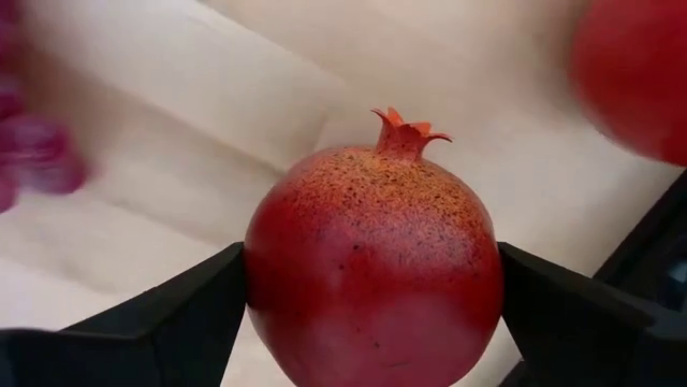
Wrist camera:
Operator: Fingertips to the red pomegranate seen at <373, 259>, what's the distance?
Robot: 3.1 centimeters
